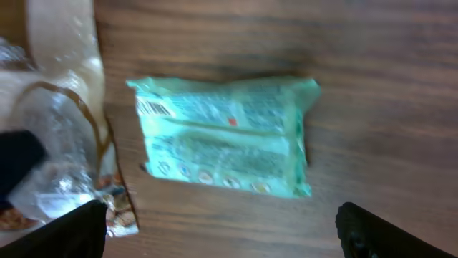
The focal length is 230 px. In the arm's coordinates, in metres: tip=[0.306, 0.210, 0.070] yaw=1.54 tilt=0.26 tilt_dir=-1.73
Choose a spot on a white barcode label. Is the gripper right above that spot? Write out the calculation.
White barcode label: at (56, 203)
Spot straight below the gripper: (248, 155)
Gap right in the image ≈ -0.171 m
Gap up in the image ≈ -0.072 m
Image right, in the arm's axes = (cos(yaw), sin(yaw)) = (cos(1.54), sin(1.54)) = (0.031, 1.000)
Image up, in the arm's axes = (-sin(yaw), cos(yaw)) = (-1.000, 0.031)
Move = gap right × image right + gap up × image up = -0.171 × (0.031, 1.000) + (-0.072) × (-1.000, 0.031) = (0.067, -0.173) m
New position = tip + move = (0.306, 0.210) + (0.067, -0.173) = (0.373, 0.037) m
Distance to move = √(0.067² + (-0.173)²) = 0.186 m
Lined up (within 0.02 m)? 0.186 ≥ 0.02, so no
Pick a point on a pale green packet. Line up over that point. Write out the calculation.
Pale green packet: at (223, 128)
Spot straight below the gripper: (248, 155)
Gap right in the image ≈ -0.016 m
Gap up in the image ≈ 0.015 m
Image right, in the arm's axes = (cos(yaw), sin(yaw)) = (cos(1.54), sin(1.54)) = (0.031, 1.000)
Image up, in the arm's axes = (-sin(yaw), cos(yaw)) = (-1.000, 0.031)
Move = gap right × image right + gap up × image up = -0.016 × (0.031, 1.000) + 0.015 × (-1.000, 0.031) = (-0.015, -0.016) m
New position = tip + move = (0.306, 0.210) + (-0.015, -0.016) = (0.291, 0.194) m
Distance to move = √((-0.015)² + (-0.016)²) = 0.022 m
Lined up to begin with (within 0.02 m)? 0.022 ≥ 0.02, so no
